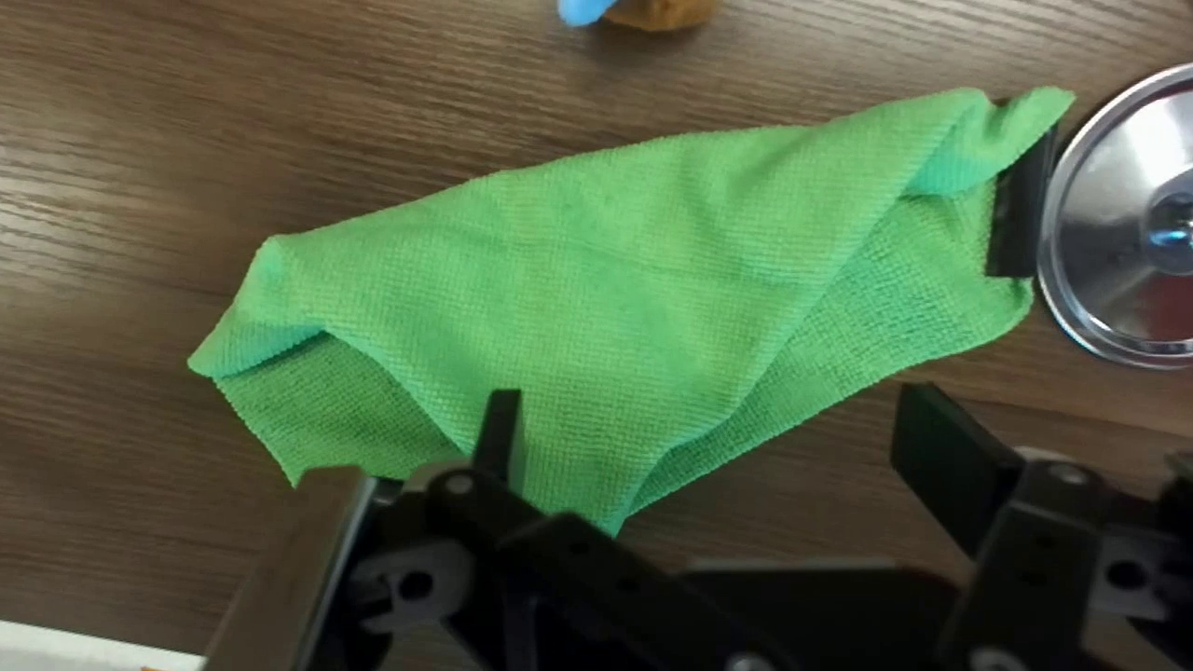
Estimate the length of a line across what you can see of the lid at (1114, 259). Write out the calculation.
True size ≈ 8.9 cm
Edges: (1114, 99), (1114, 361)
Size in the image = 361 - 99 = 262 px
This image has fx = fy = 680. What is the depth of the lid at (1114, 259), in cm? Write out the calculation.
Distance from the camera = focal length · true size / size in the image = 680 · 8.9 / 262 = 23.1 cm
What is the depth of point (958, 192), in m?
0.22
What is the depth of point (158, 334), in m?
0.25
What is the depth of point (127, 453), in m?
0.27
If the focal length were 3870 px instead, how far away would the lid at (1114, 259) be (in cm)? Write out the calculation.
Distance from the camera = focal length · true size / size in the image = 3870 · 8.9 / 262 = 131.5 cm
